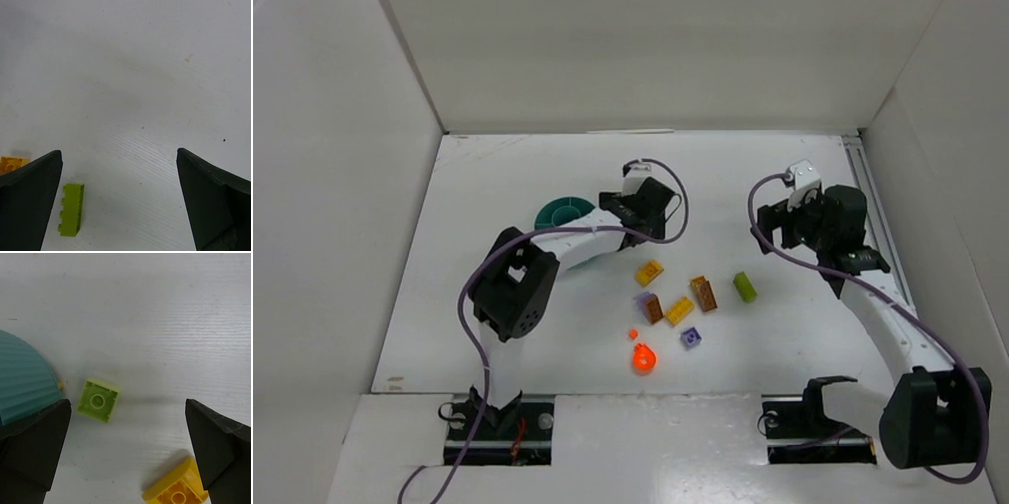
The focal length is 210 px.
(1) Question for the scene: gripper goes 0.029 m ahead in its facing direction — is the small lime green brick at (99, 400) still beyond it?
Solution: nope
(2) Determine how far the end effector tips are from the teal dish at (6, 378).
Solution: 0.078 m
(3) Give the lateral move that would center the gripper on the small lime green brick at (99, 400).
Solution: 0.025 m left
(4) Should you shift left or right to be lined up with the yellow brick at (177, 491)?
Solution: right
